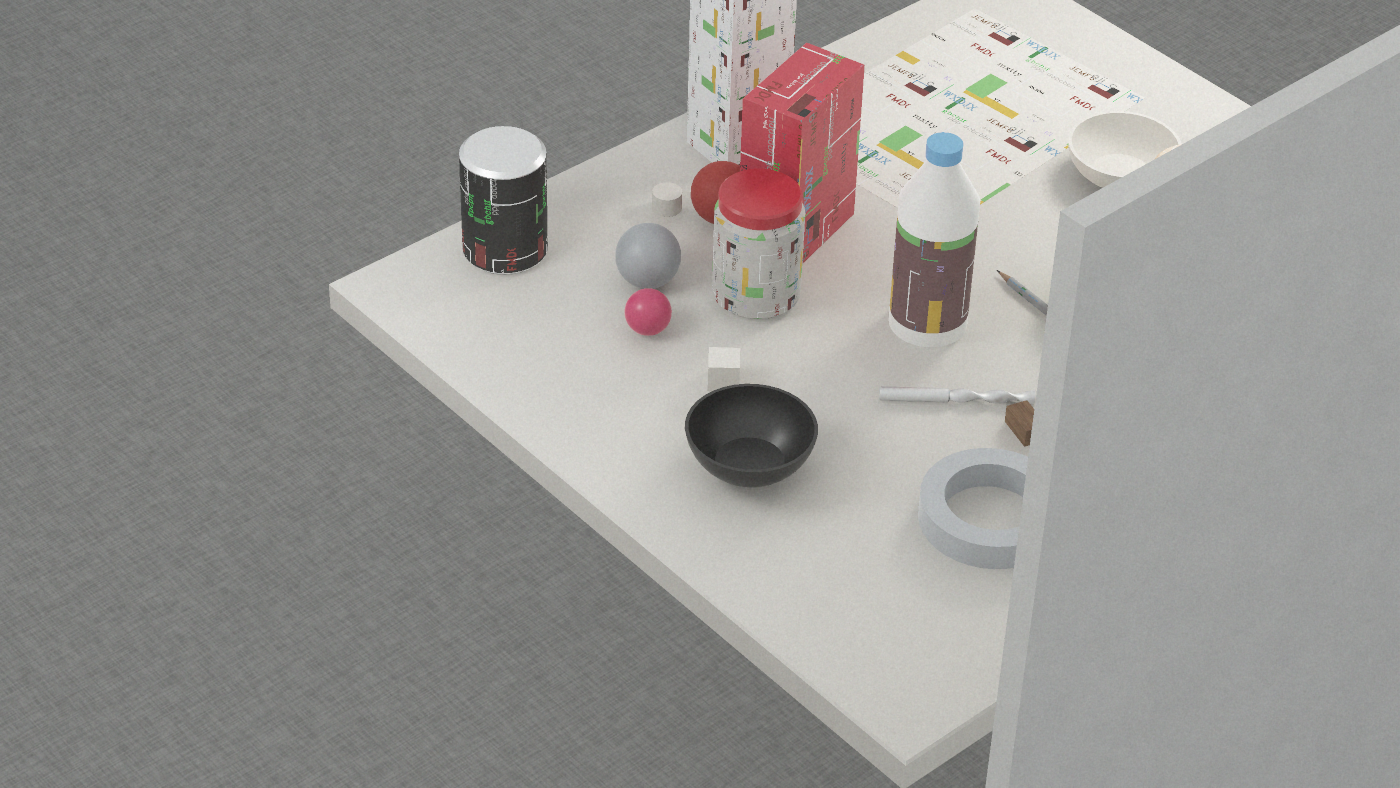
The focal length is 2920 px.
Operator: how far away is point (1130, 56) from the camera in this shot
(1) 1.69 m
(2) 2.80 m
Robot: 2
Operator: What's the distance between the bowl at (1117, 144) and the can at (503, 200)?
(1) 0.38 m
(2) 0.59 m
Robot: 2
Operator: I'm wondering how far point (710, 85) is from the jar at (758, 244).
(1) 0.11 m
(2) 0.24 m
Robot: 2
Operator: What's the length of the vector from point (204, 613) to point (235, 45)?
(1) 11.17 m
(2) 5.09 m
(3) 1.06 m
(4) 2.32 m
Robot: 3
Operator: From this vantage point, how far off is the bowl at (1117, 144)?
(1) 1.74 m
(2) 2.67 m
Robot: 2
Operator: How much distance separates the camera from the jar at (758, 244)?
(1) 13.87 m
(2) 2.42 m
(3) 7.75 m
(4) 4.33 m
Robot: 2
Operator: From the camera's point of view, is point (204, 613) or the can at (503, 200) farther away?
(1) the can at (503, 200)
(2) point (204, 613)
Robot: 2
